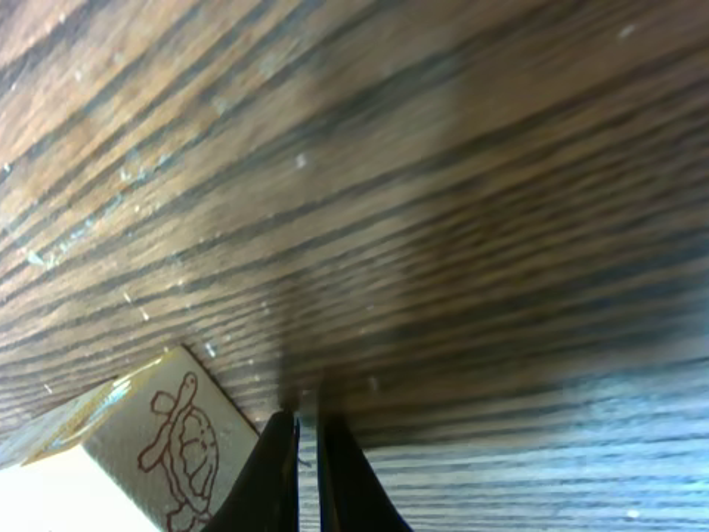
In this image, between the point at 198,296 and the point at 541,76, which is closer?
the point at 541,76

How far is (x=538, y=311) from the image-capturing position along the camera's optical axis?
69 millimetres

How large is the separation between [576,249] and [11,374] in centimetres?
15.8

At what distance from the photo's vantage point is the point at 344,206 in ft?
0.234

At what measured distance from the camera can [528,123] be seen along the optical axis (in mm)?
58

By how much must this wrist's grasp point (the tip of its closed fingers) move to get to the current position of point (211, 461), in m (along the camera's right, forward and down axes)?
(-0.022, 0.001, 0.005)

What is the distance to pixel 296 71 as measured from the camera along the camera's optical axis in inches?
2.52

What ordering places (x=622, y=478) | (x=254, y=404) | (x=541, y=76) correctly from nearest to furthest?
(x=541, y=76)
(x=622, y=478)
(x=254, y=404)

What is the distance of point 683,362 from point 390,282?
0.040 metres

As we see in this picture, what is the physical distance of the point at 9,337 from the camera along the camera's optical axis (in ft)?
0.420

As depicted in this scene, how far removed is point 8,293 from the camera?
0.384 feet

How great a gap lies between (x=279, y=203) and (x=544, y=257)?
3.9 cm

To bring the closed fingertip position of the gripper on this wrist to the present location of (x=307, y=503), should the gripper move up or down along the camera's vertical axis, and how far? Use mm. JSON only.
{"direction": "down", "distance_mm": 22}

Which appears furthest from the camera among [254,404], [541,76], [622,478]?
[254,404]

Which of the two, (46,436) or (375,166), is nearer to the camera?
(375,166)

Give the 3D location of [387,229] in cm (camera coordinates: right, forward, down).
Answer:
(0.5, 7.1, -0.5)

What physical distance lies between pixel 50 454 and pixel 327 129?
79 millimetres

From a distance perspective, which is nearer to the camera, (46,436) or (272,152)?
(272,152)

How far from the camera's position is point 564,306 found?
2.66 inches

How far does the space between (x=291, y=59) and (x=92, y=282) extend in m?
0.071

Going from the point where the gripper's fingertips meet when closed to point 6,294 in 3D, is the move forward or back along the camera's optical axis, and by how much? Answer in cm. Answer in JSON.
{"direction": "forward", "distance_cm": 2.3}

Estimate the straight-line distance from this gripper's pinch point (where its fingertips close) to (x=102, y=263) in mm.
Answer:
58

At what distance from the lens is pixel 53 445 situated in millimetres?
91

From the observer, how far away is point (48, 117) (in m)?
0.083

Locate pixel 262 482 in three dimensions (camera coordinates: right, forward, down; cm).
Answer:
(-1.3, 6.7, 3.1)

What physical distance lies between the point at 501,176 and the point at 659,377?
0.036 metres

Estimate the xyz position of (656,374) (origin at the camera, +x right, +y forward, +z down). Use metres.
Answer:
(0.041, 0.068, 0.015)
